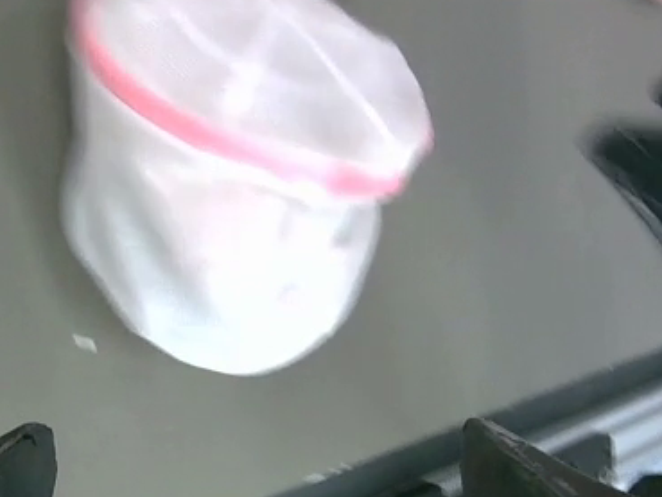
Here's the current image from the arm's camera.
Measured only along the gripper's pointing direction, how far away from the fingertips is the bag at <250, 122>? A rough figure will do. The bag at <250, 122> lies ahead of the gripper tips, along the gripper axis, by 6 inches.
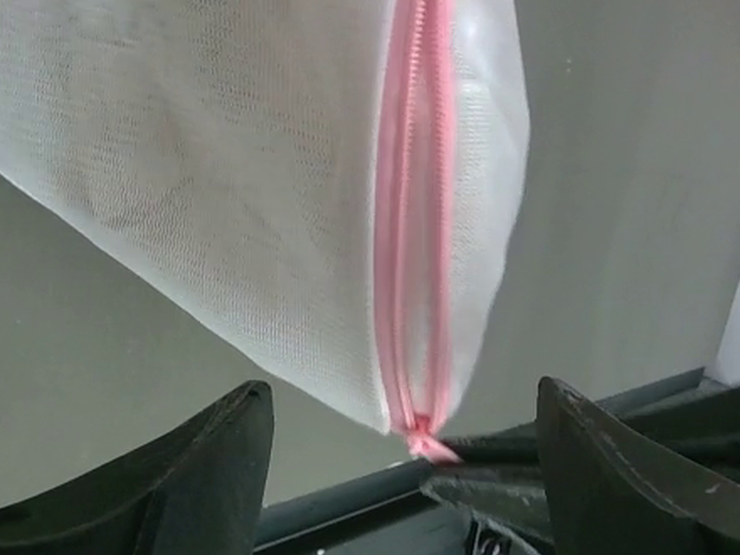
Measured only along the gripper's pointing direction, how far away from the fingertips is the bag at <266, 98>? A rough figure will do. The bag at <266, 98> lies ahead of the gripper tips, along the gripper axis, by 2 inches.
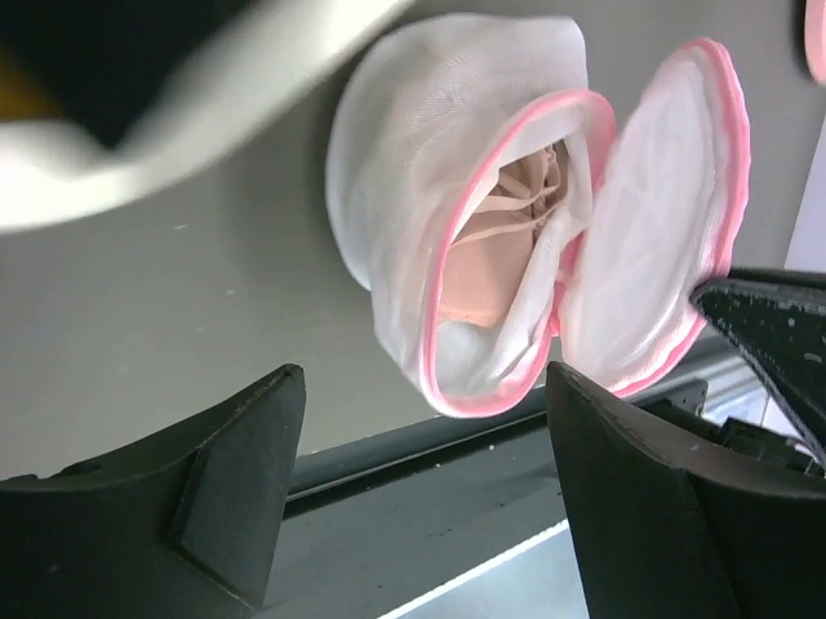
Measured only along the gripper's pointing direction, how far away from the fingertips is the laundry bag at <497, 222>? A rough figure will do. The laundry bag at <497, 222> lies ahead of the gripper tips, along the gripper axis, by 5 inches.
